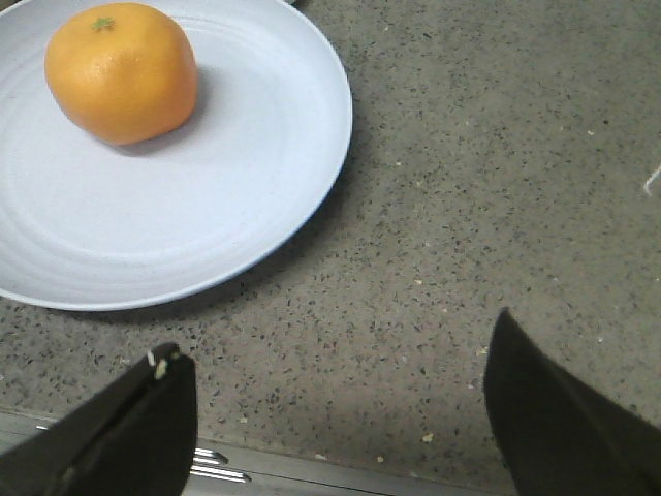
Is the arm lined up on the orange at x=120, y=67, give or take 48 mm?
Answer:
no
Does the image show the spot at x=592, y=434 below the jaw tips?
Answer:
yes
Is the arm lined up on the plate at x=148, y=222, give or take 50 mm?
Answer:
no
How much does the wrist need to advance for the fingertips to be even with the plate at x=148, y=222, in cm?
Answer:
15.2 cm
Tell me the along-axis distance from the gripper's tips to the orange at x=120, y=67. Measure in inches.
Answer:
6.2 in
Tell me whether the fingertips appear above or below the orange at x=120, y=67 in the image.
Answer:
below
